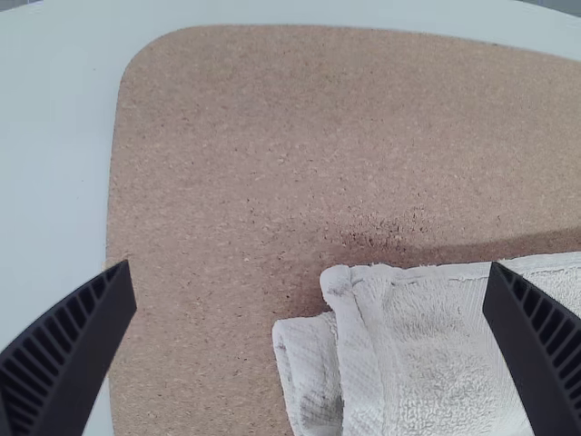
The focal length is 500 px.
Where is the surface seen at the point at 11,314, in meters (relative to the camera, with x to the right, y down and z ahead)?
(-0.147, 0.043, 0.198)

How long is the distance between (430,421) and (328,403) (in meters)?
0.039

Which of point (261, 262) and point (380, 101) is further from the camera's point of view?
point (380, 101)

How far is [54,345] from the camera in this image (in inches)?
2.67

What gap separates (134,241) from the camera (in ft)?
0.707

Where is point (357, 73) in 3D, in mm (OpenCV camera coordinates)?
(23, -81, 254)

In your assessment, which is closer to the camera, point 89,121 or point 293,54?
point 89,121

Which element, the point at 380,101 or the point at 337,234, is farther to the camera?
the point at 380,101

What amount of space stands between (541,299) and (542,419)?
22mm

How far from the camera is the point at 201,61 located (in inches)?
9.61

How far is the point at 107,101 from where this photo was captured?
0.233 metres

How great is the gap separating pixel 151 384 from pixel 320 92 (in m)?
0.164

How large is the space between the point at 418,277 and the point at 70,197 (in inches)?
6.58

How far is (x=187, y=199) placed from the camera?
0.224 metres

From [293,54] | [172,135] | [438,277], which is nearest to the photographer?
[438,277]

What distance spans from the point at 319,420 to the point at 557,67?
264 millimetres

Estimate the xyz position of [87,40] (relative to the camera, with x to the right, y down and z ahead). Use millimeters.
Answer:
(-130, -107, 242)

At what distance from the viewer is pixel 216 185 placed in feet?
0.745

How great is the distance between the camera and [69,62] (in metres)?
0.237

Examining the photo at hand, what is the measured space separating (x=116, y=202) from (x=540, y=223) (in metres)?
0.217

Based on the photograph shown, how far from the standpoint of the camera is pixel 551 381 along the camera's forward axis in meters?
0.069

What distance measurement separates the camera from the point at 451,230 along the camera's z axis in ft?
0.778

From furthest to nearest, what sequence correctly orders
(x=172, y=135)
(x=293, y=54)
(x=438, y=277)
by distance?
(x=293, y=54), (x=172, y=135), (x=438, y=277)
